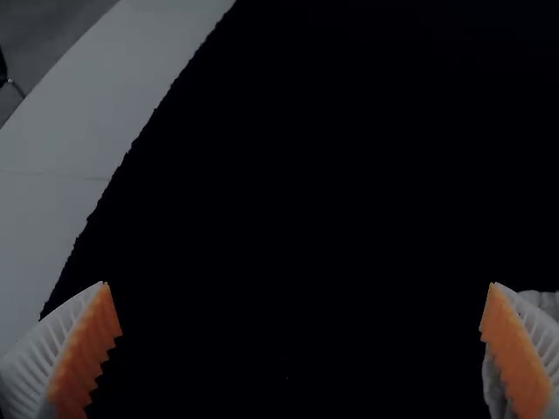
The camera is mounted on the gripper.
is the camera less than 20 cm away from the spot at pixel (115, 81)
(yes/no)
no
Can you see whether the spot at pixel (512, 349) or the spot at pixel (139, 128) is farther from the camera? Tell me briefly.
Probably the spot at pixel (139, 128).
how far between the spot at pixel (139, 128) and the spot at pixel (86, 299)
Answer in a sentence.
I get 29.1 cm.
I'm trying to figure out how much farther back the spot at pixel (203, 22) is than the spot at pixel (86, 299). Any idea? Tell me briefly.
About 39.1 cm further away.
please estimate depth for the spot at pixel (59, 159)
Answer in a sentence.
Its depth is about 35.7 cm.
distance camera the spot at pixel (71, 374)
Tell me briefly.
9.2 cm, roughly.
